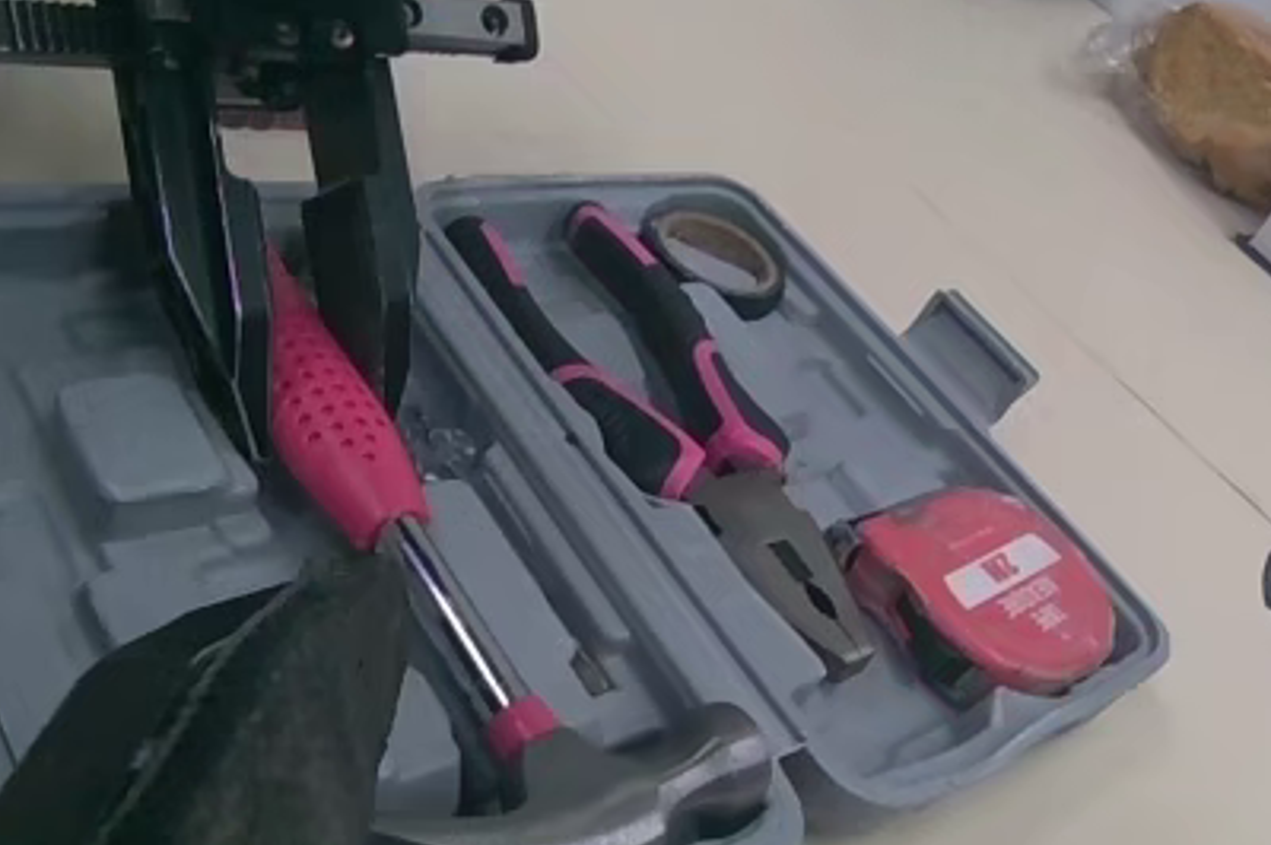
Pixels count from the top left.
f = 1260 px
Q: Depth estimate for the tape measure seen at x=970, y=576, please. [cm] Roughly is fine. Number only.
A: 29
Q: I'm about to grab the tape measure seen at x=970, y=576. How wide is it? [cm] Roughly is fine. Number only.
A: 6
